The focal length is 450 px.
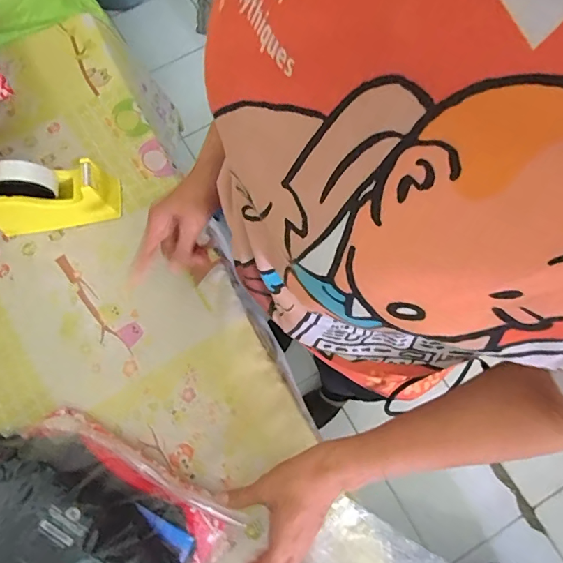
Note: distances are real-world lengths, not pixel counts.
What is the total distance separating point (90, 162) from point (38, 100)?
207 mm

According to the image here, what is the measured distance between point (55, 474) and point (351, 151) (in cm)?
42.3

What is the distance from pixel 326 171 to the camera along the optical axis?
0.235 m

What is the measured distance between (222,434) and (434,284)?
0.414 metres

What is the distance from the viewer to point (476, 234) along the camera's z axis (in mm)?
189

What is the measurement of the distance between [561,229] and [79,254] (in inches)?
22.96

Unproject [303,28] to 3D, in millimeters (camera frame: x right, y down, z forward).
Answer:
(10, -120, 211)

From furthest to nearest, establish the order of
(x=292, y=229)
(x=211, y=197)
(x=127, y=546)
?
1. (x=211, y=197)
2. (x=127, y=546)
3. (x=292, y=229)

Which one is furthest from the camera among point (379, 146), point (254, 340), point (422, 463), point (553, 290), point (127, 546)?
point (254, 340)

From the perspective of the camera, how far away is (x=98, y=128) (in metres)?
0.659

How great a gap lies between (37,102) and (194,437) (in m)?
0.542

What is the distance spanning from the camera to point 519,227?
0.176m

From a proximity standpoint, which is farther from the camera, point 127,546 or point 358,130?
point 127,546

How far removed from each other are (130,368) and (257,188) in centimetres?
37.3

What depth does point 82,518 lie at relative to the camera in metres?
0.420

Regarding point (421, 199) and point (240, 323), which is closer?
point (421, 199)

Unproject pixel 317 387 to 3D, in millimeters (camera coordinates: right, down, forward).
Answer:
(101, 305, 1309)

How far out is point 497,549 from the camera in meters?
1.221

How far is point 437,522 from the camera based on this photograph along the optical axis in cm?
129.0

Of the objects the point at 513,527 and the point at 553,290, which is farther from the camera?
the point at 513,527

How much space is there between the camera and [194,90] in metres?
1.613

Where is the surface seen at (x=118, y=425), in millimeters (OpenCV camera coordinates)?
(-200, 177, 553)

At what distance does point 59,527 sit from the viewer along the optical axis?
0.409 metres
